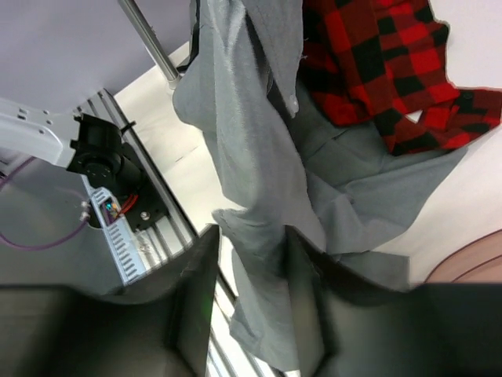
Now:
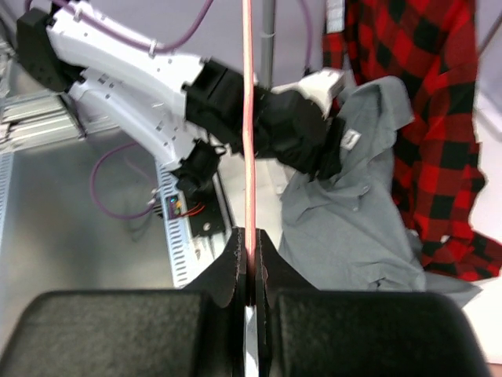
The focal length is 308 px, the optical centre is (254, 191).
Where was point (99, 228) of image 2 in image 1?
[40, 265]
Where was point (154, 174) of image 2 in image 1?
[83, 188]
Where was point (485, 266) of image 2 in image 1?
[478, 121]
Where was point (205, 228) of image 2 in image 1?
[144, 218]
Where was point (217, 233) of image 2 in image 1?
[160, 219]
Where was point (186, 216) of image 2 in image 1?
[122, 215]
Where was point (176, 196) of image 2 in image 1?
[110, 200]
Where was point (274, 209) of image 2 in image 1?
[214, 166]
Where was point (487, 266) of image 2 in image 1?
[482, 120]
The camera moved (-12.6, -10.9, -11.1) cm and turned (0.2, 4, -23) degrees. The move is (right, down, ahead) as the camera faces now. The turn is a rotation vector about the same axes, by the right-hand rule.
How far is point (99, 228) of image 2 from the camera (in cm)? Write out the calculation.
In image 1: (40, 265)
Lens distortion: small
With the camera's turn undone = (40, 265) rotated by (-0.2, -4, 23) degrees = (-6, 171)
Disparity in x = -6 - 99 = -105 px
Pixels from centre = -6 - 254 = -260 px
Depth = (focal length * move right - pixels from centre * move ahead) / disparity = (308 * (-12.6) - (-260) * (-11.1)) / (-105) = (-3880.8 - 2886) / (-105) = -6766.8 / (-105) = 64.4 cm
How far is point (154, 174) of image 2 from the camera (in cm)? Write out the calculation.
In image 1: (83, 188)
Lens distortion: small
With the camera's turn undone = (83, 188) rotated by (-0.2, -4, 23) degrees = (70, 115)
Disparity in x = 70 - 154 = -84 px
Pixels from centre = 70 - 254 = -184 px
Depth = (focal length * move right - pixels from centre * move ahead) / disparity = (308 * (-12.6) - (-184) * (-11.1)) / (-84) = (-3880.8 - 2042.4) / (-84) = -5923.2 / (-84) = 70.5 cm
